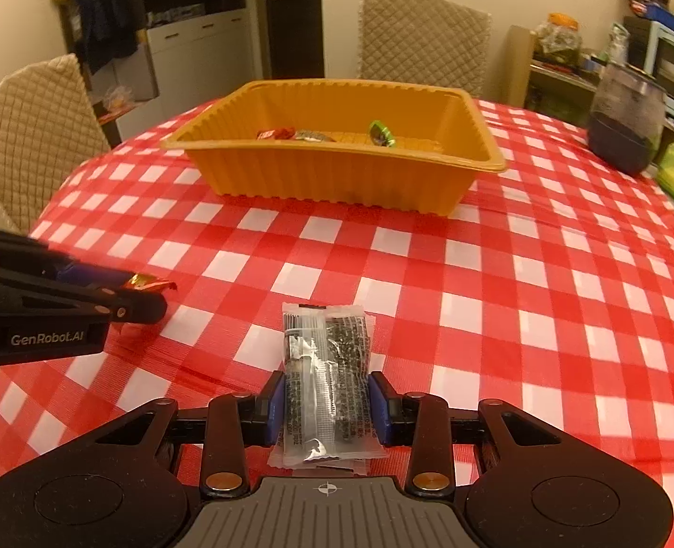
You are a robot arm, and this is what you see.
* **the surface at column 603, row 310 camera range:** 8.4 inches
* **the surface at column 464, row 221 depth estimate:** 11.0 inches
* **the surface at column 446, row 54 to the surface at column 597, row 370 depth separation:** 30.9 inches
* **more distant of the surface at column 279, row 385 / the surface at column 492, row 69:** the surface at column 492, row 69
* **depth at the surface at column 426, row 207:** 11.1 inches
